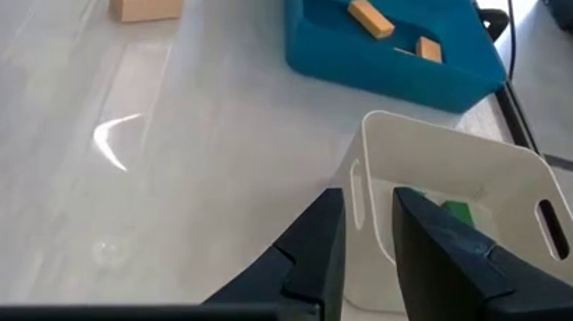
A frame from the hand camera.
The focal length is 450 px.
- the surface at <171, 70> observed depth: 41.5 cm.
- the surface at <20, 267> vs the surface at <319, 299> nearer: The surface at <319, 299>.
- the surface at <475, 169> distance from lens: 40.5 cm.
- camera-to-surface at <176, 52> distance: 43.0 cm.
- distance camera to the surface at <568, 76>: 252.2 cm.
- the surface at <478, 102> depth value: 50.3 cm.
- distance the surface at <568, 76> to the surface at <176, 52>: 277.7 cm.
